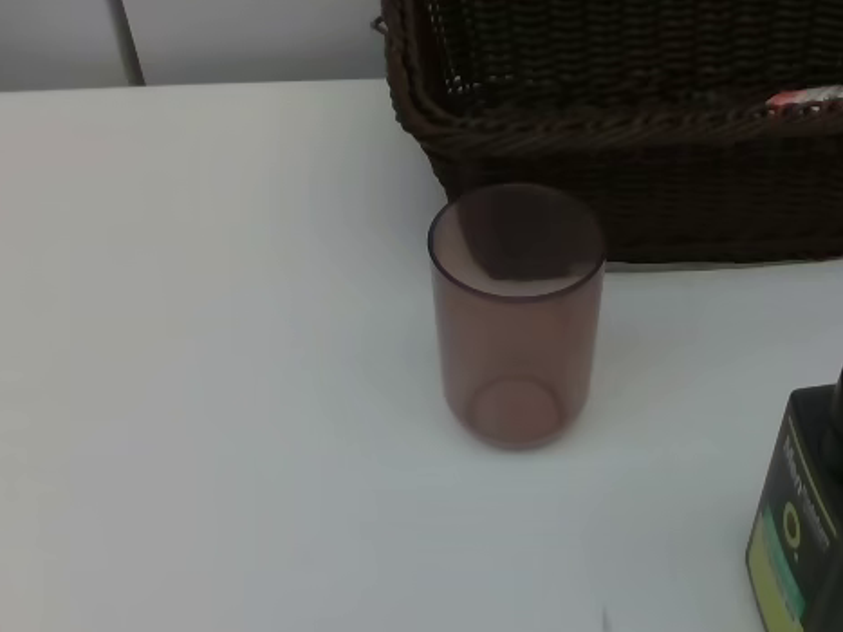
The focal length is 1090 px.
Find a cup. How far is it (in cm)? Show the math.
Pixel: (518, 250)
Edge pixels: (510, 184), (537, 444)
Size in pixels = sqrt((537 - 510)^2 + (444 - 184)^2) = 261 px
Actual size: about 10.8 cm
Distance = focal length * actual size / size in pixels = 1090 * 10.8 / 261 = 45.1 cm
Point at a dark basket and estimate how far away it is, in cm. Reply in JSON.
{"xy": [618, 100], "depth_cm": 62.5}
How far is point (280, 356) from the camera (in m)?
0.50
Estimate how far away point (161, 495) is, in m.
0.45
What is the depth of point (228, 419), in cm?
47.8
